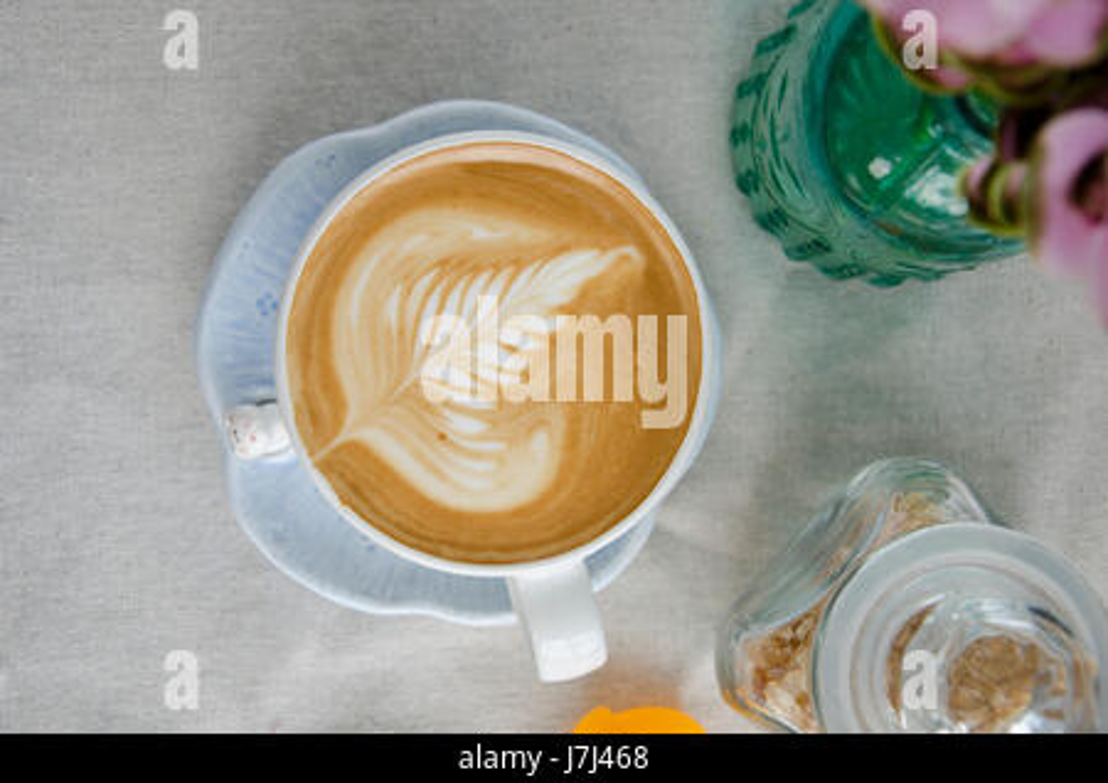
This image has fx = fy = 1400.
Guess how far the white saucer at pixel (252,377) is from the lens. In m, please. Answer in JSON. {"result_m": 0.385}
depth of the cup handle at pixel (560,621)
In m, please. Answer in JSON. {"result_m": 0.342}
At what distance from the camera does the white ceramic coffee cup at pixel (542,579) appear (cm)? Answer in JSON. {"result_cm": 34.6}
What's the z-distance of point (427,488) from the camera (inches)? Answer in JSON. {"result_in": 14.0}
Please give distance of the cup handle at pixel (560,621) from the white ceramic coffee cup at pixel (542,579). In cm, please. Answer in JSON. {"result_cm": 1.1}
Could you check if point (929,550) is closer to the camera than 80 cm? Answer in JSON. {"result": true}
